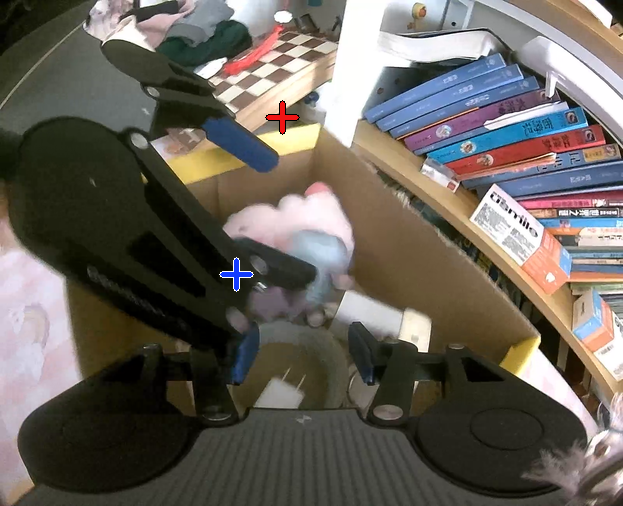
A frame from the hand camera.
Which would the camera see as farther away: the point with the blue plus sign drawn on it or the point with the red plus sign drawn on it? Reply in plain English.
The point with the red plus sign drawn on it is the farther one.
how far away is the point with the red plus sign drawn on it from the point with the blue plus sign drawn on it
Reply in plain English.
About 42.1 centimetres, straight-line.
